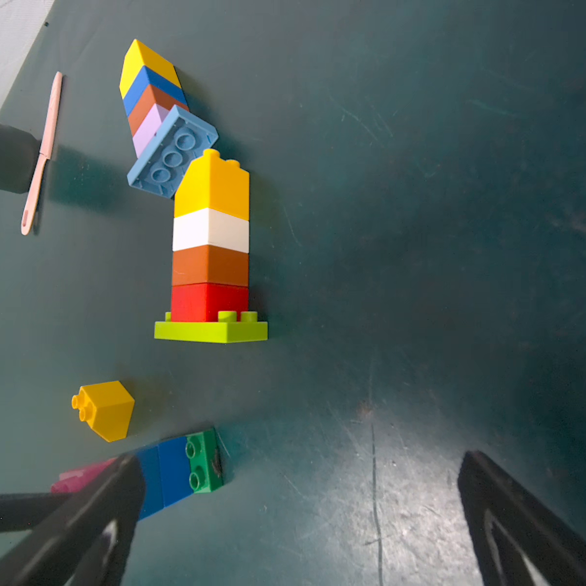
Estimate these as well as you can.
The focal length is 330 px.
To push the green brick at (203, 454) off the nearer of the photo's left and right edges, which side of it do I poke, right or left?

right

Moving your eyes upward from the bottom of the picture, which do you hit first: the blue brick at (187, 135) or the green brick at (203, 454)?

the green brick

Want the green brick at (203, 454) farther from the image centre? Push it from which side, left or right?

right

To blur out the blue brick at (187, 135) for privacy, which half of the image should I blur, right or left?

left

